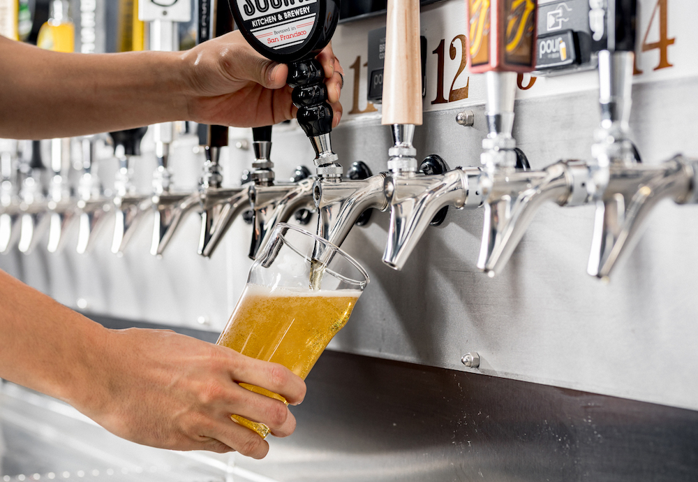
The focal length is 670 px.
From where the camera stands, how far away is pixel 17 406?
1.47 meters

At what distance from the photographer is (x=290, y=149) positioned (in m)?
0.93

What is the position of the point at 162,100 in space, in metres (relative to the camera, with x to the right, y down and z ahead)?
(-0.24, -0.18, 0.88)

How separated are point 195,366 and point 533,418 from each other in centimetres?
34

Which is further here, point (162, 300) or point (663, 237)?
point (162, 300)

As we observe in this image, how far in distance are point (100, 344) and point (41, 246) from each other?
1.10 m

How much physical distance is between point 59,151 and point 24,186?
0.47 feet

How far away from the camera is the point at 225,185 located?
1061 mm

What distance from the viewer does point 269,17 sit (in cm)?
66

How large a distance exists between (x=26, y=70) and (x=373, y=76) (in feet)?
1.59

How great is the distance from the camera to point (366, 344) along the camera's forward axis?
2.77 feet

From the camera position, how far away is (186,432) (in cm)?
53

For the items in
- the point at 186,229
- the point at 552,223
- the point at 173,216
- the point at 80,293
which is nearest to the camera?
the point at 552,223

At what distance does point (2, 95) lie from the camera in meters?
0.91

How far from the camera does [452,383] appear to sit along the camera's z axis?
74cm

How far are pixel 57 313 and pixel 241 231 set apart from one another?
499 millimetres

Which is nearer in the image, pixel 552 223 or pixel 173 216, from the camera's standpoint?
pixel 552 223

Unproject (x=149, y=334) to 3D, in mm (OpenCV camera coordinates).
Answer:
(-164, 77, 554)

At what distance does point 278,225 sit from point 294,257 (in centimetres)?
3

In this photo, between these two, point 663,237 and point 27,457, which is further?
point 27,457

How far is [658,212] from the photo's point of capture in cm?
57

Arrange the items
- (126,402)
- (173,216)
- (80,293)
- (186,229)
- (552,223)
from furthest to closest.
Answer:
(80,293)
(186,229)
(173,216)
(552,223)
(126,402)

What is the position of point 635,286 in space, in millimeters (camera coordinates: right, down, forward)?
(249, 40, 586)
